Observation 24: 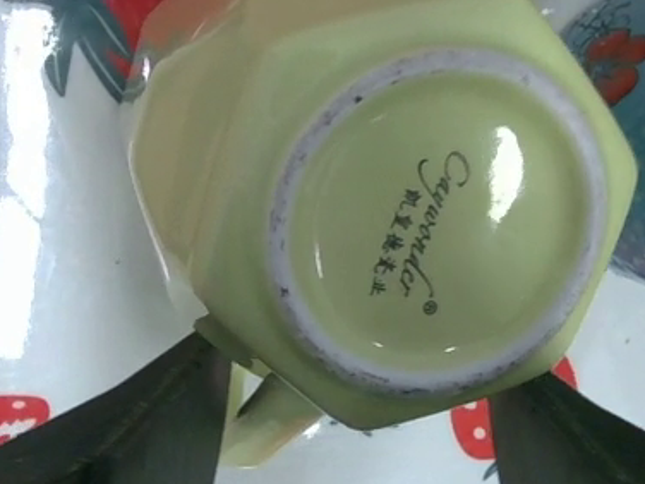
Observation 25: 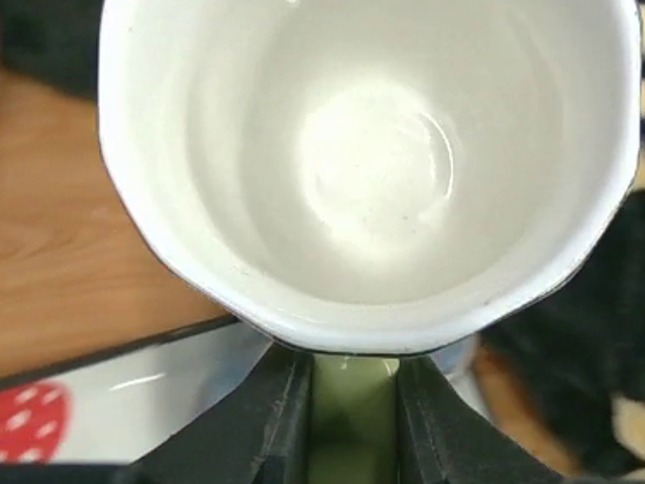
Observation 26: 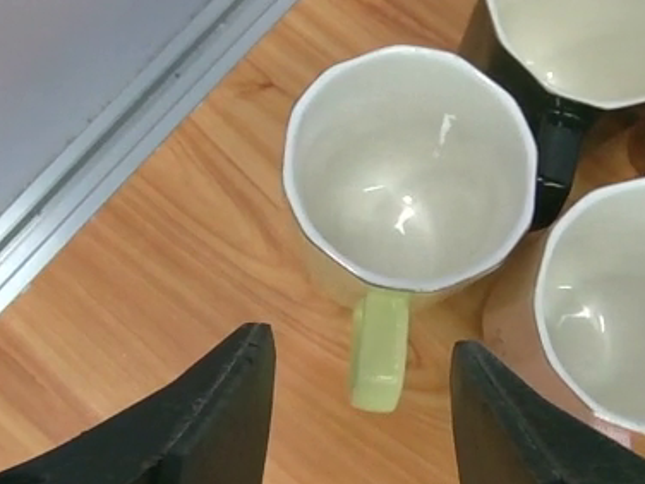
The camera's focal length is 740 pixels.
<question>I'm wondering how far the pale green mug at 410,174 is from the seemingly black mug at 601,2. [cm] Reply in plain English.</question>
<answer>The distance is about 9.8 cm.</answer>
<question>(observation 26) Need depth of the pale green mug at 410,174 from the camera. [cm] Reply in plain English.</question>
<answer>I'd estimate 25.9 cm.</answer>
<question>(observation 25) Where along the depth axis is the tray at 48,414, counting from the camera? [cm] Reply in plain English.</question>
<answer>38.8 cm from the camera.</answer>
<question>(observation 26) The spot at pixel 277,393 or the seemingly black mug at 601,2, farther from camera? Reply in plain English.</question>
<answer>The spot at pixel 277,393, by depth.</answer>
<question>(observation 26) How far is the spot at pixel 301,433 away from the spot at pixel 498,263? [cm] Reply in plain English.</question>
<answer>That's roughly 14.0 cm.</answer>
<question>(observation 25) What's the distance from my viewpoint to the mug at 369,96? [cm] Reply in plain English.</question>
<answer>It's about 13.9 cm away.</answer>
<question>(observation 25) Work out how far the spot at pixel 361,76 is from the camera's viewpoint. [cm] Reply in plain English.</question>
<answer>The spot at pixel 361,76 sits about 13.8 cm away.</answer>
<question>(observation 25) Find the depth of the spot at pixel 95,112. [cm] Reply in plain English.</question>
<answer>The depth is 46.7 cm.</answer>
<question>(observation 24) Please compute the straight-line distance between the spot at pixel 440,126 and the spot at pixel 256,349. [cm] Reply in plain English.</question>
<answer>Best guess: 3.7 cm.</answer>
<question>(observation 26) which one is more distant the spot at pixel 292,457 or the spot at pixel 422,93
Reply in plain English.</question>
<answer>The more distant is the spot at pixel 292,457.</answer>
